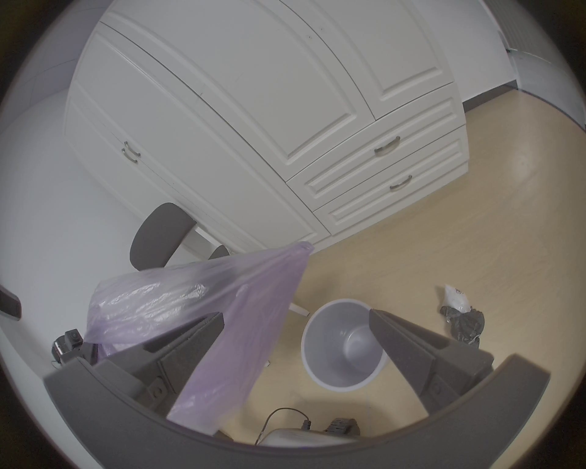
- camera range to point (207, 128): 445 mm
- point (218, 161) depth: 535 mm
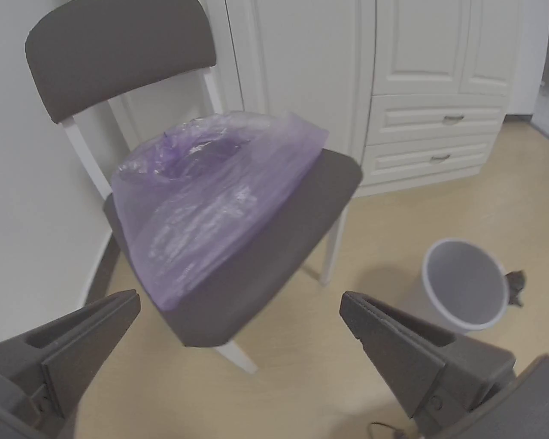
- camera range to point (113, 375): 490 mm
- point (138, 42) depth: 279 mm
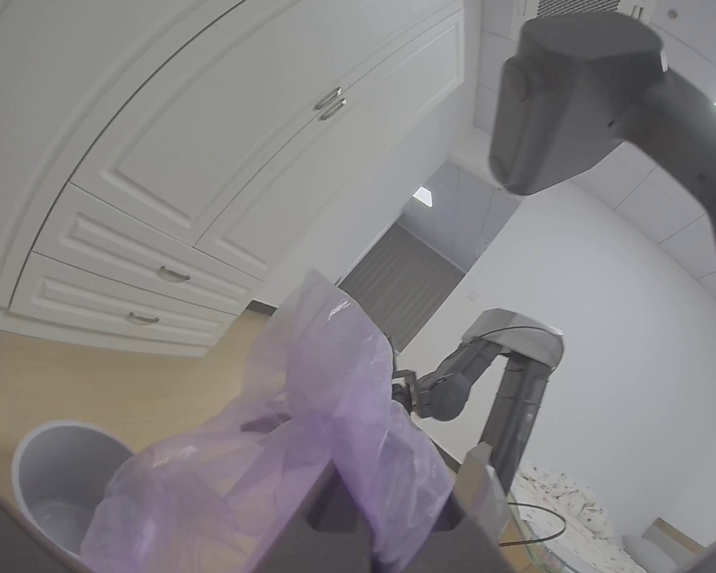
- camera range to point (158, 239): 676 mm
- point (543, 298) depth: 2170 mm
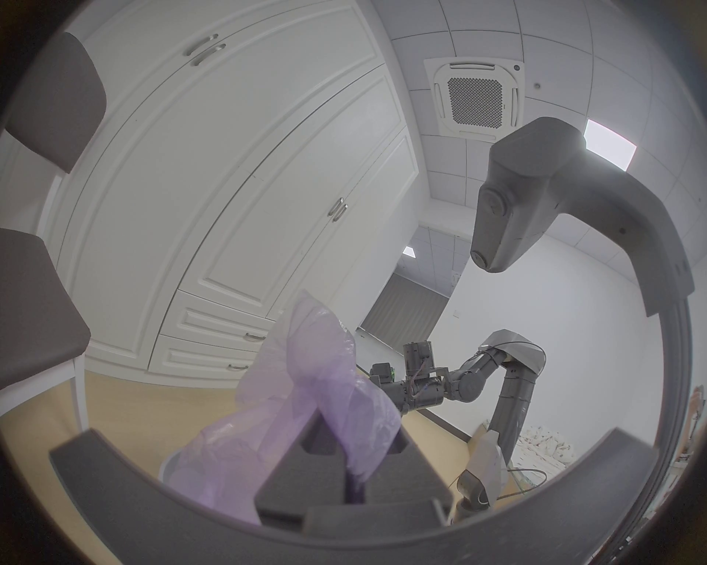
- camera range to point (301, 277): 887 mm
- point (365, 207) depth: 1003 mm
